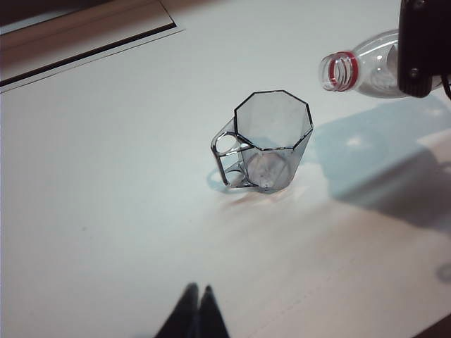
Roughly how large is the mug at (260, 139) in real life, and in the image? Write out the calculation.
True size ~ 12.5 cm
Edges: (241, 186), (281, 90)
Size in the image = sqrt((281 - 241)**2 + (186 - 90)**2) = 104 px
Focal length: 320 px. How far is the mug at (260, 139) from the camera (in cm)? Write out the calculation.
Distance = focal length * true size / size in the image = 320 * 12.5 / 104 = 38.5 cm
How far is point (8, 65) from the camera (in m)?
0.541
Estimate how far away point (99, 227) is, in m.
0.382
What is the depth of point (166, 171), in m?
0.417
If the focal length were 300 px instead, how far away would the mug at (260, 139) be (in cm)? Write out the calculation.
Distance = focal length * true size / size in the image = 300 * 12.5 / 104 = 36.1 cm
